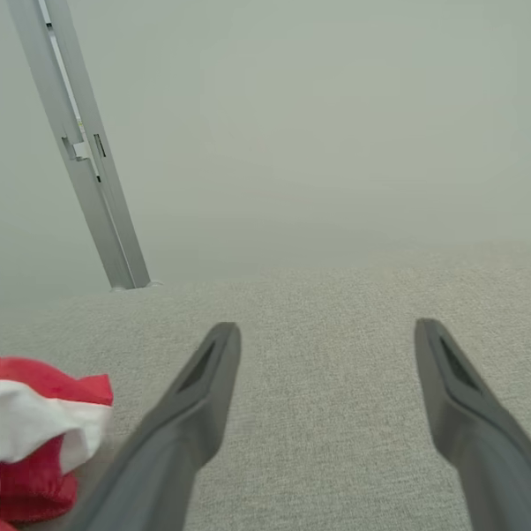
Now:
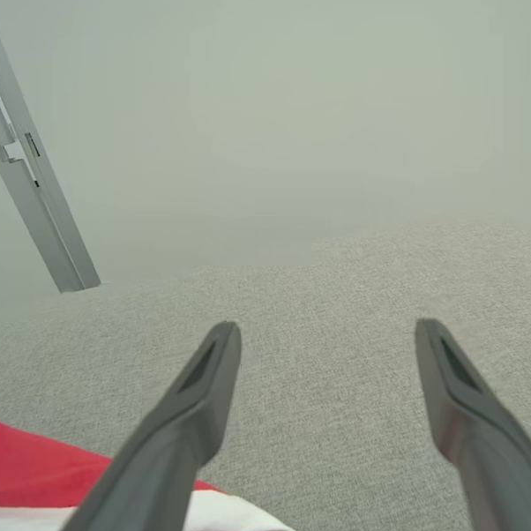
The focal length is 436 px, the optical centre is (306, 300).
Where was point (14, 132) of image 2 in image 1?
[83, 132]
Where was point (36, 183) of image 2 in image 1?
[99, 180]
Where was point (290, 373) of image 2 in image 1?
[339, 391]
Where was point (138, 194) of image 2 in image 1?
[192, 198]
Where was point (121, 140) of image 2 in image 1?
[182, 146]
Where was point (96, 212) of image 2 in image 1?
[152, 212]
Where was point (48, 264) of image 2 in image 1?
[103, 259]
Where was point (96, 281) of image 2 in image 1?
[146, 280]
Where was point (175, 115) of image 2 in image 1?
[235, 125]
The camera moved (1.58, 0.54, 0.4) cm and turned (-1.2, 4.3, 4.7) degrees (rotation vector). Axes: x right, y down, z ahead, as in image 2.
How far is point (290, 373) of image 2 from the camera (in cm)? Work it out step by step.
Match in image 1: (339, 391)
Lens distortion: small
Corrected for the turn = (339, 391) rotated by (1.2, -4.3, -4.7) degrees = (313, 380)
Shift in x = 313 − 290 = 23 px
Pixels from centre = 313 − 306 = 7 px
Depth = (focal length × move right − pixels from centre × move ahead) ÷ shift = (436 × 1.58 − 7 × 0.4) ÷ 23 = (688.88 − 2.8) ÷ 23 = 686.08 ÷ 23 = 29.8 cm
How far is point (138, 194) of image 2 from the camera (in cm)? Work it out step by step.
Match in image 1: (192, 198)
Lens distortion: small
Corrected for the turn = (192, 198) rotated by (1.2, -4.3, -4.7) degrees = (147, 197)
Shift in x = 147 − 138 = 9 px, too small to triangulate
Depth by eye ≈ 71.7 cm
